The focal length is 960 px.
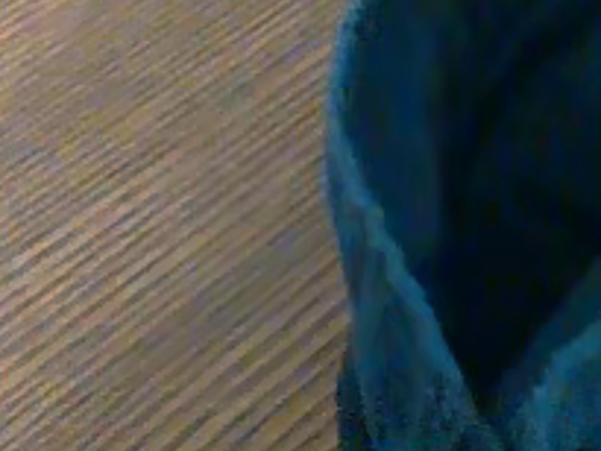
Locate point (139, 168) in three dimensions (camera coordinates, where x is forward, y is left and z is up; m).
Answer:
(0.139, 0.022, 0.008)

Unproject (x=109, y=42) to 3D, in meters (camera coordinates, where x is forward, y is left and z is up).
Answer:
(0.149, 0.028, 0.028)

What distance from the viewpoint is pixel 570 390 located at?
0.372ft

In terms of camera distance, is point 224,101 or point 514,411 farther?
point 224,101

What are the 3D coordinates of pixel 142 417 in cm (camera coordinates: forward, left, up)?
(12.3, 1.9, -2.3)

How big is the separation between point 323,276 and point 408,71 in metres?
0.031

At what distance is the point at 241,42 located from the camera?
0.146m

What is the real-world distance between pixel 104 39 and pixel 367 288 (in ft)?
0.203

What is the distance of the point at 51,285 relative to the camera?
0.133 m

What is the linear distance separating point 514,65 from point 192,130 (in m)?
0.049

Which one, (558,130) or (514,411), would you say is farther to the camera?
(558,130)

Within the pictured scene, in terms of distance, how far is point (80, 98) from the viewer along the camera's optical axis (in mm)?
145

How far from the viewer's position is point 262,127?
139 mm

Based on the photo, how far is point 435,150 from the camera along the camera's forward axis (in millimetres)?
134

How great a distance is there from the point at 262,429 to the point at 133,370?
1.8cm

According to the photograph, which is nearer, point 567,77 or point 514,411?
point 514,411

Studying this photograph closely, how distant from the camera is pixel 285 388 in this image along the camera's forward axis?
0.399 feet

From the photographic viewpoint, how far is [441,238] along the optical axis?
13.1cm

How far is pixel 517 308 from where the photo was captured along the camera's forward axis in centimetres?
12.4

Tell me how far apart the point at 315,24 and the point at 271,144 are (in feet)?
0.071
